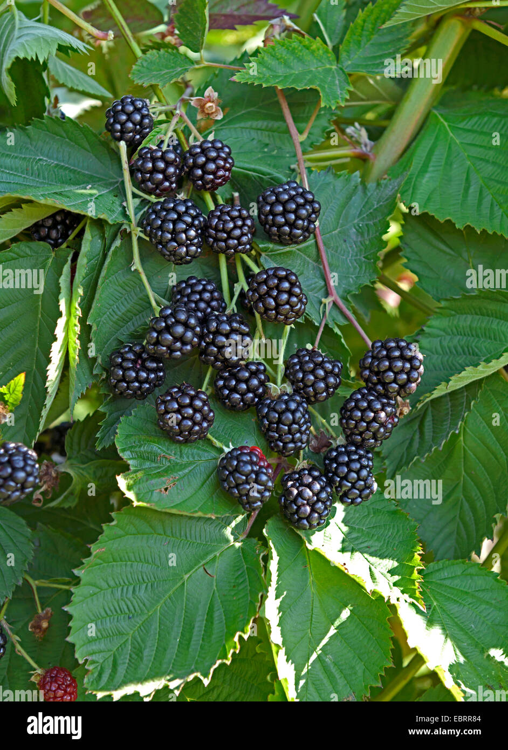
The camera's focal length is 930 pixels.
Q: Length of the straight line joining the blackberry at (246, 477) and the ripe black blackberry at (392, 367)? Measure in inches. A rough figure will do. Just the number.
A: 3
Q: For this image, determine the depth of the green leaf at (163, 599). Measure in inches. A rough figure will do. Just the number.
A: 13
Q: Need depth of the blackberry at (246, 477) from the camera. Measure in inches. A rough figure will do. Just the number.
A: 13
